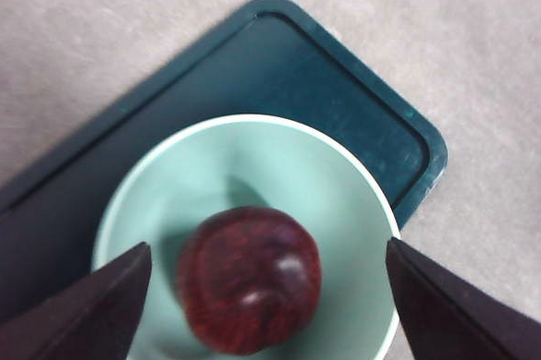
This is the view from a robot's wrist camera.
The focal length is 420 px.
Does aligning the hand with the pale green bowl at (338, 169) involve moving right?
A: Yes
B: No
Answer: A
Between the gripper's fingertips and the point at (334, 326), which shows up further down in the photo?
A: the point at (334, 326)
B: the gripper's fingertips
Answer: A
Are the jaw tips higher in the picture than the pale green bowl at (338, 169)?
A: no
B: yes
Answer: A
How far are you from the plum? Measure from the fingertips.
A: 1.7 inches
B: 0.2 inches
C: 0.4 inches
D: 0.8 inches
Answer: A
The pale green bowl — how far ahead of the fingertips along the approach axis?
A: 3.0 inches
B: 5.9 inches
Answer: A
